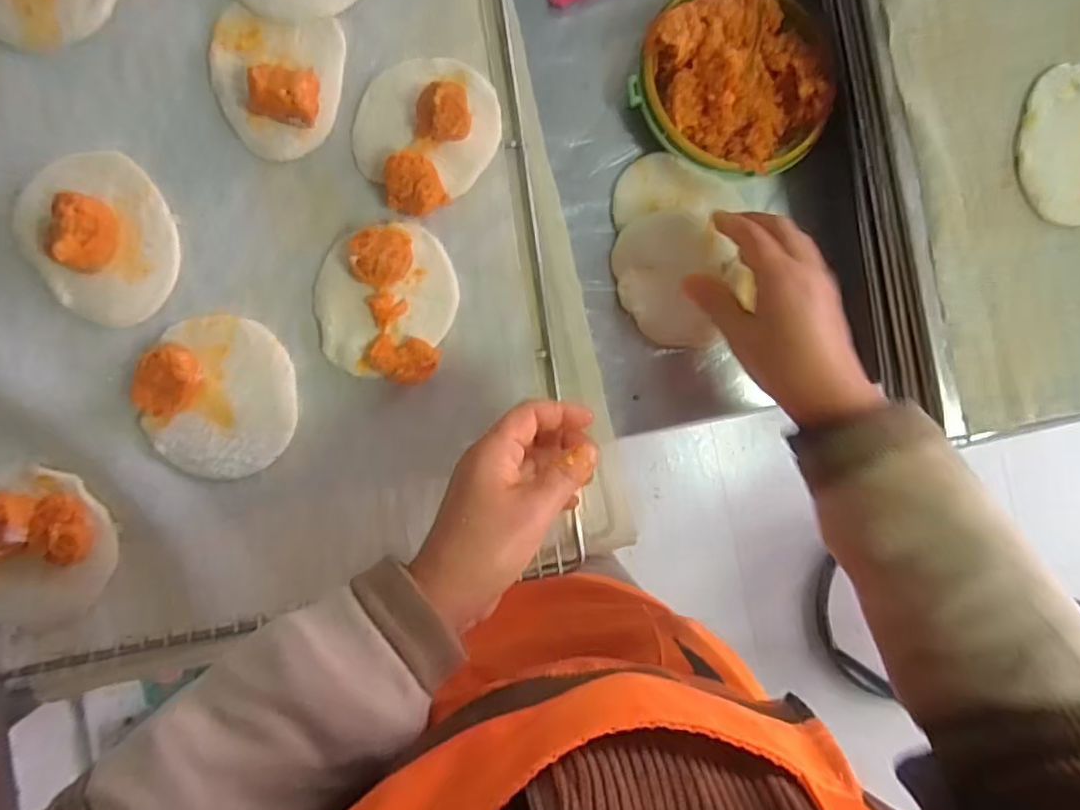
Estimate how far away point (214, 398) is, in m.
0.371
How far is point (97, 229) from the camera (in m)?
0.361
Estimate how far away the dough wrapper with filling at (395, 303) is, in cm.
40.6
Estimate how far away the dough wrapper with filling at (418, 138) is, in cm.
40.5
